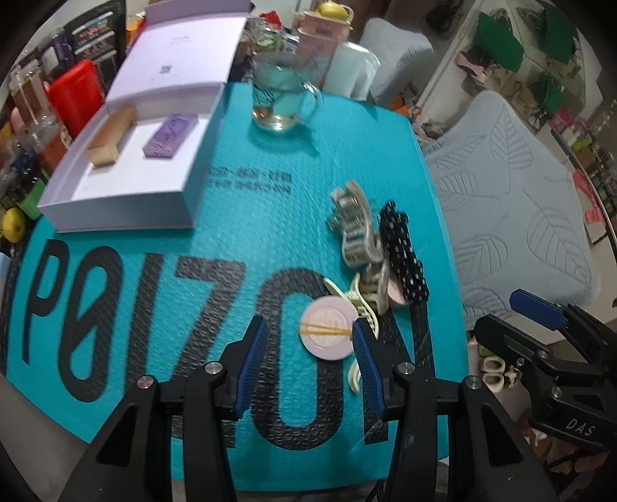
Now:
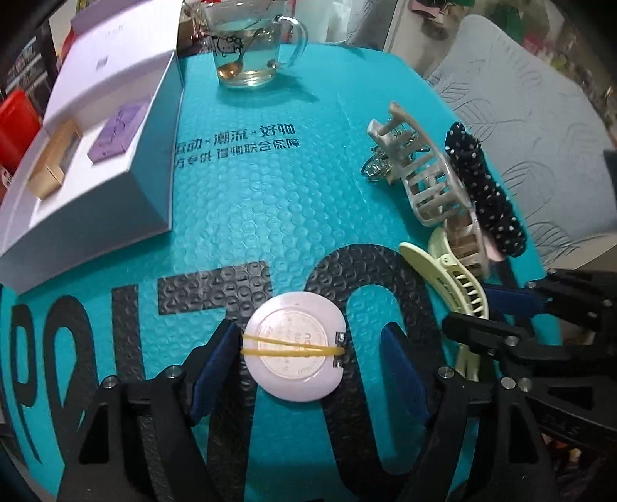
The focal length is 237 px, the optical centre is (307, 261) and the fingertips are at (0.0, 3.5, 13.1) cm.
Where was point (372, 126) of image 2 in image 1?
[336, 192]
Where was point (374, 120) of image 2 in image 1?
[338, 190]
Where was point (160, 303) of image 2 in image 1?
[176, 269]
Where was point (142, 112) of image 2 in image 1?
[190, 129]
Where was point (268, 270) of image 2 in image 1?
[245, 269]
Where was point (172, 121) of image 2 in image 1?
[211, 147]
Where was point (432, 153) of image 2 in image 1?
[364, 220]
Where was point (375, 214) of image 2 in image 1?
[322, 251]
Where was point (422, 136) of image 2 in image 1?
[361, 207]
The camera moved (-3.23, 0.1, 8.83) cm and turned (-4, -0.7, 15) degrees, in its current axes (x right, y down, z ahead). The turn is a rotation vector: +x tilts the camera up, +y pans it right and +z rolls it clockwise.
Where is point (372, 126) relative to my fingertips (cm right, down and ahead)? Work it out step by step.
In image 1: (336, 192)
Lens distortion: too large to triangulate
Depth by eye: about 12.6 cm
Right of the camera: about 4.1 cm
Down from the camera: about -8.3 cm
From the fingertips = (right, down, depth) - fingertips = (4.1, -8.3, 12.6) - (0.0, 3.5, 13.1) = (4.1, -11.8, -0.5) cm
If I closed now, would that point be between the fingertips? no
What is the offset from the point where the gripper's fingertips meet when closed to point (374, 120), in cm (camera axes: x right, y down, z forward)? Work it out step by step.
In image 1: (338, 190)
Lens distortion: too large to triangulate
Depth by eye: about 12.8 cm
Right of the camera: about 4.3 cm
Down from the camera: about -9.0 cm
From the fingertips = (right, down, depth) - fingertips = (4.3, -9.0, 12.8) - (0.0, 3.5, 13.1) = (4.3, -12.5, -0.3) cm
If I closed now, would that point be between the fingertips? no
